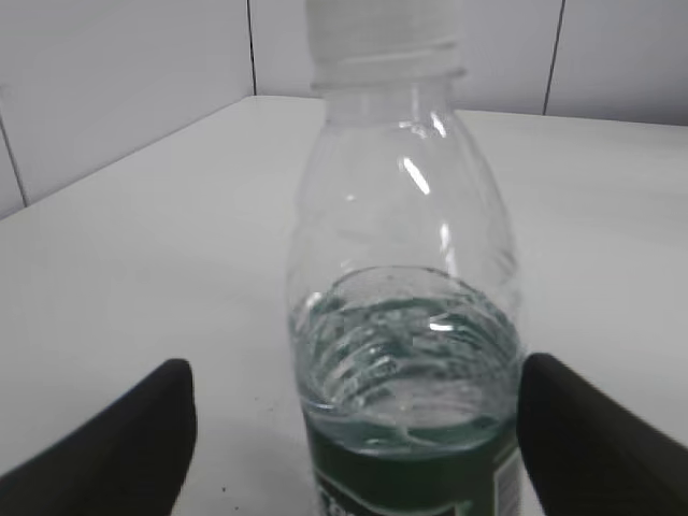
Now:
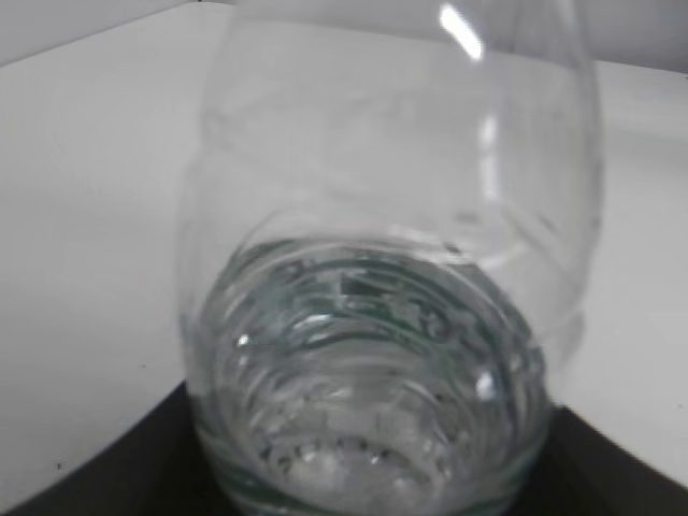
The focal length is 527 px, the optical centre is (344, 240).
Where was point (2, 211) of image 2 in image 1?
[169, 295]
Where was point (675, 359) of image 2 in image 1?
out of view
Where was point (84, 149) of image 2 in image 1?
[218, 242]
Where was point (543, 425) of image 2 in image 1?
on the gripper
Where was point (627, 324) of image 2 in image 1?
out of view
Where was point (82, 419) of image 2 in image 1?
[270, 453]
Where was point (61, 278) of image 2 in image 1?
[227, 347]
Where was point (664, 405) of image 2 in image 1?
out of view
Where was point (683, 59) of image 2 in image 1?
out of view
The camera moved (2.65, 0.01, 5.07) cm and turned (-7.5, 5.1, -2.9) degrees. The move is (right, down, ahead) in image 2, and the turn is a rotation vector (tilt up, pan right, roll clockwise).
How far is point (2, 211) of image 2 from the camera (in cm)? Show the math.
In image 1: (169, 295)
Lens distortion: small
Corrected for the turn = (169, 295) rotated by (7.5, -5.1, 2.9) degrees = (115, 216)
Parallax in x = 115 − 2 = 113 px
Pixels from centre = 115 − 344 = -229 px
Depth = (focal length × move right − pixels from centre × move ahead) / parallax = (527 × 2.65 − (-229) × 5.07) / 113 = (1396.55 − (-1161.03)) / 113 = 2557.58 / 113 = 22.6 cm
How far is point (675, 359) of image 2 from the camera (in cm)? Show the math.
In image 1: out of view, so can't triangulate
Depth ≈ 18.6 cm
